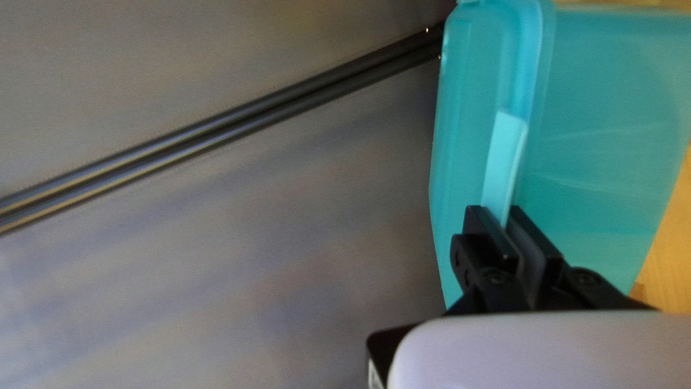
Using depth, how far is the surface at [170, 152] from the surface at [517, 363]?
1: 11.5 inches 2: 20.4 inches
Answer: 2
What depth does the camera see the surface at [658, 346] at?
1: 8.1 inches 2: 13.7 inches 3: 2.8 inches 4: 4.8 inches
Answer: 3
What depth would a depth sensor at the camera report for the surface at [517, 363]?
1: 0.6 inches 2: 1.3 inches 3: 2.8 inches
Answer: 3
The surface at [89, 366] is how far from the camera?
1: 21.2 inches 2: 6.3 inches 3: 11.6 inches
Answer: 1
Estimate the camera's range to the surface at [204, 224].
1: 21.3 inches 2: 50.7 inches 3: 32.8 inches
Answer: 1
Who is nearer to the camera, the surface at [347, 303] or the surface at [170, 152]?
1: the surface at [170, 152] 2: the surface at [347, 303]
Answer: 1
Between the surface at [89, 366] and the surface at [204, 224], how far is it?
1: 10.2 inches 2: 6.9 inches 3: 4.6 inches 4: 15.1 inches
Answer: 1
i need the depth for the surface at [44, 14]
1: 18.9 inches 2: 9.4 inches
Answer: 1
